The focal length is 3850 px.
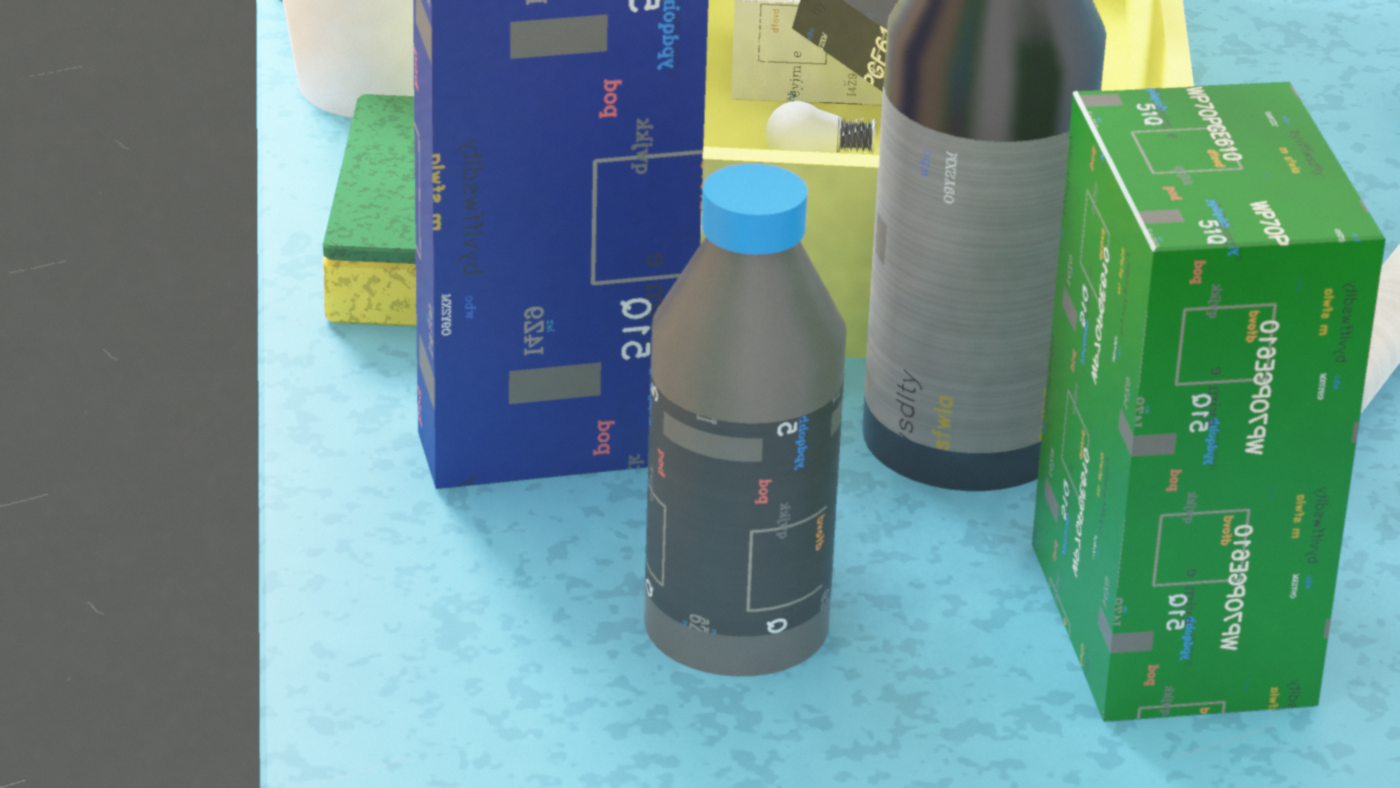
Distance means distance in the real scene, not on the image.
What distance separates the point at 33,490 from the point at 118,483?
0.181 feet

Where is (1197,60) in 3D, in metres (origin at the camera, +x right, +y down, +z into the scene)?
(0.196, -0.132, 1.520)

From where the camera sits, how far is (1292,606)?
113.9 centimetres

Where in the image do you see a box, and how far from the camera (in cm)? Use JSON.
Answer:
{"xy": [1202, 397], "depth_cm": 109.3}

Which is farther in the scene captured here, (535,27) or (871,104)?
(871,104)

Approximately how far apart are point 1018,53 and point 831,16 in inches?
9.33

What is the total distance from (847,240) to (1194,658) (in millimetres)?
225

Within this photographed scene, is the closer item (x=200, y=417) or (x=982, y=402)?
(x=982, y=402)

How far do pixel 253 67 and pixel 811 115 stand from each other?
1.666 m

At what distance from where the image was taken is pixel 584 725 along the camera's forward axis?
1.143m

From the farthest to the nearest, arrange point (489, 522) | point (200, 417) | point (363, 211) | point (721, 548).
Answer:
1. point (200, 417)
2. point (363, 211)
3. point (489, 522)
4. point (721, 548)

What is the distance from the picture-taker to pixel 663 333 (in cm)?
112.3

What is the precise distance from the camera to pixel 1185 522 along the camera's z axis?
1.116 meters

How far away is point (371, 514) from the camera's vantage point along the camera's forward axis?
1.234m

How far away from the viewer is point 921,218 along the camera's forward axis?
121.0 cm

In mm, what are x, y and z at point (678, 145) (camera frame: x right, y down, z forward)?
(-7, -77, 1198)

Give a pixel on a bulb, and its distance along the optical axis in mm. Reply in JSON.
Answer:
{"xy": [816, 131], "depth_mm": 1419}

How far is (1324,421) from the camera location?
3.623 ft

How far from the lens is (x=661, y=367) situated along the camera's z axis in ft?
3.693
